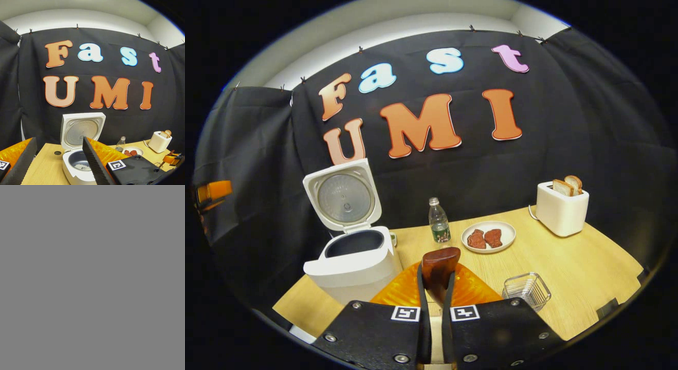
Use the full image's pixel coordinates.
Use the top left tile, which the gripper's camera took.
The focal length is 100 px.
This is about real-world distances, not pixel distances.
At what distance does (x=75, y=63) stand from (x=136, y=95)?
0.670 metres

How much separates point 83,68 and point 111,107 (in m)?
0.463

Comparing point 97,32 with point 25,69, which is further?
point 97,32

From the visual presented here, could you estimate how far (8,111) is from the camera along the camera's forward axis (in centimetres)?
61.9

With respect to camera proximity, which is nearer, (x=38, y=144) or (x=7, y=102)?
(x=7, y=102)

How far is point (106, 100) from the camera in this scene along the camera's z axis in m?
0.879

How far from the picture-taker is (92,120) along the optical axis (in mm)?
487

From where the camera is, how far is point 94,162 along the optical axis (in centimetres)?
8.4

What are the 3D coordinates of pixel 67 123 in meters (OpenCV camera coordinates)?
(-0.109, 0.161, 0.413)

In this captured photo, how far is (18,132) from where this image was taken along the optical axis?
27.74 inches

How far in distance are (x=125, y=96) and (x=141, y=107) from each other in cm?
23.4

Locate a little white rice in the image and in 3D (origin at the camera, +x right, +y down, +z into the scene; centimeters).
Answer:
[83, 166], at (-0.6, 49.0, 42.8)

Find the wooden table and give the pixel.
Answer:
(44,178)

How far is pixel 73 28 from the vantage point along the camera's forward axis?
0.874 m

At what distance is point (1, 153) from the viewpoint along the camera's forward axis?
53mm

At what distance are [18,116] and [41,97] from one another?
346 millimetres

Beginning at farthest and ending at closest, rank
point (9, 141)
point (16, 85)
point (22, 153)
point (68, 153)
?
point (16, 85), point (9, 141), point (68, 153), point (22, 153)

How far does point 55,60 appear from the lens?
840 mm

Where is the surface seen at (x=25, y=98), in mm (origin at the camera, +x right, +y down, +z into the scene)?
(-657, 62, 806)
